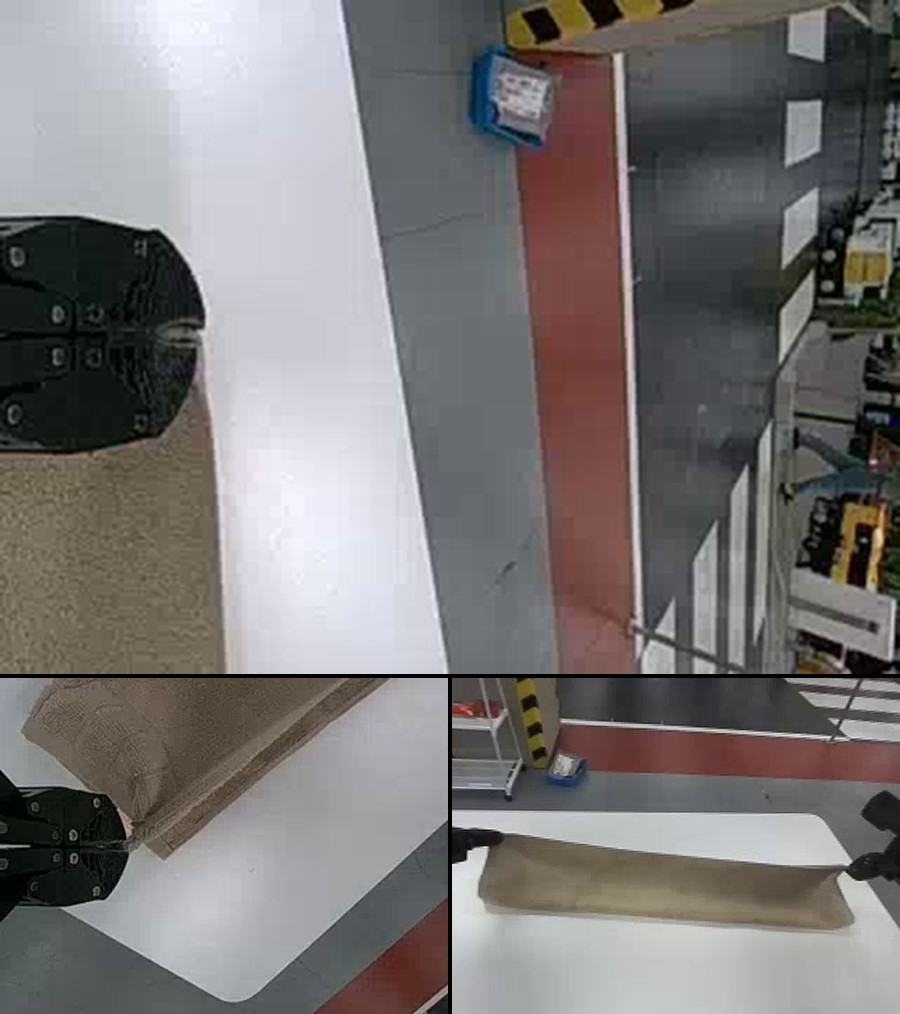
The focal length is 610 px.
The surface at [561, 389] and the towel at [77, 559] differ in depth, and the closer of them is the towel at [77, 559].
The scene depth at the surface at [561, 100] is 2.24 m.
Of the surface at [572, 259] and the surface at [97, 641], the more remote from the camera is the surface at [572, 259].
The camera is separated from the surface at [684, 100] by 3.35 m.
From the viewpoint of this photo, the surface at [220, 333] is 0.30 m away.
The surface at [696, 531] is at a depth of 4.12 m.
